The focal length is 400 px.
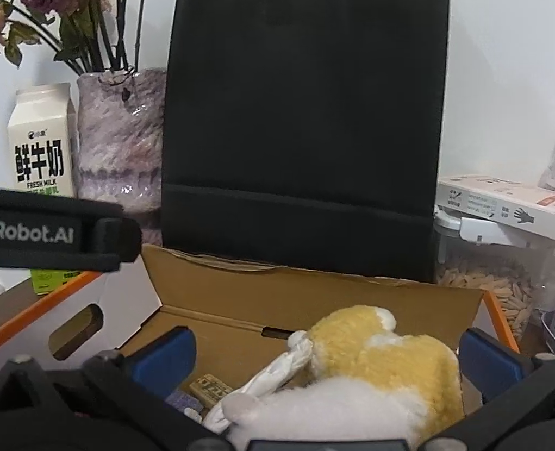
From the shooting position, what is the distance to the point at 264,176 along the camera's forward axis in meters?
0.35

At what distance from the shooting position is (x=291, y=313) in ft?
1.17

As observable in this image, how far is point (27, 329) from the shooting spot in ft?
0.80

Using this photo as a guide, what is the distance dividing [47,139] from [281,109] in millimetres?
258

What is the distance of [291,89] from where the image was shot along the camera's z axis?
32.1 centimetres

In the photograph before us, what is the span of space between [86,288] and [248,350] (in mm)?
151

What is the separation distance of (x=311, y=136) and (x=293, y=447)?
0.29 metres

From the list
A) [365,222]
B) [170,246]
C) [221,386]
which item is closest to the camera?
[221,386]

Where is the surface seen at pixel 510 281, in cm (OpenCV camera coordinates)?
(20.4, 4.9, 31.2)

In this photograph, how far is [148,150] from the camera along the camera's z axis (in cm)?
39.0

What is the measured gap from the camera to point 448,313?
0.31 metres

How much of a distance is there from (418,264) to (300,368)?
17.0 cm

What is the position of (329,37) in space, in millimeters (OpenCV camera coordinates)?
(38, -150, 296)

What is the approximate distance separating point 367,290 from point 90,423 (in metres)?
0.29

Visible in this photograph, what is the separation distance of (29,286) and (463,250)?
492 mm

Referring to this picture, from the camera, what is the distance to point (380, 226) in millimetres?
319

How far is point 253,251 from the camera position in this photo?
369 millimetres

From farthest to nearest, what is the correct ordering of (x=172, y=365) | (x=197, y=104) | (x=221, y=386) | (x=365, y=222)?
(x=197, y=104)
(x=365, y=222)
(x=221, y=386)
(x=172, y=365)

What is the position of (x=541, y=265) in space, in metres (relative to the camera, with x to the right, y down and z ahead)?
(0.226, 0.035, 0.294)

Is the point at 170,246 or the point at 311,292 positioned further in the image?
the point at 170,246

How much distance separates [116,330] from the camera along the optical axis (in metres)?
0.33

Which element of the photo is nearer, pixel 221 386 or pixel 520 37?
pixel 221 386

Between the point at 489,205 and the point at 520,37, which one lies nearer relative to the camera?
the point at 489,205
